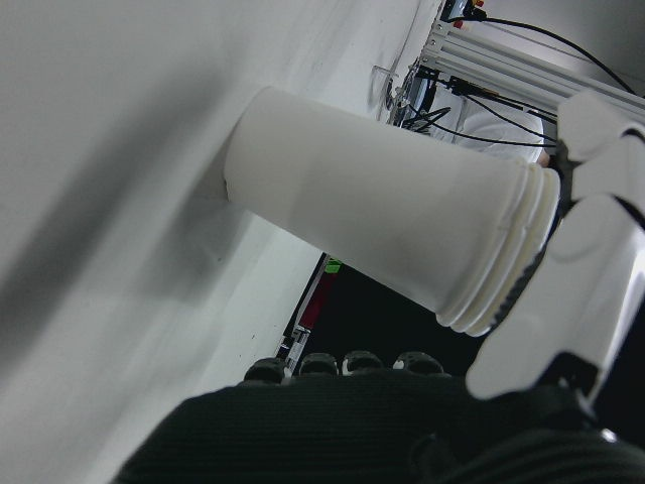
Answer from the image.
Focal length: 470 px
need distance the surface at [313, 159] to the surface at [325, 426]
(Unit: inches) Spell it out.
Four inches

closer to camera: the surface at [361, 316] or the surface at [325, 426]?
The surface at [325, 426]

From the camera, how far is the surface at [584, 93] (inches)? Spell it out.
Four inches

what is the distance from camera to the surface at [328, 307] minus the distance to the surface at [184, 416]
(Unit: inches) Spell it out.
Twenty-six inches

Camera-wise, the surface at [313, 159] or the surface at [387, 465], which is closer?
The surface at [387, 465]

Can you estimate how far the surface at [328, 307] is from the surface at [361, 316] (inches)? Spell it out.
Two inches

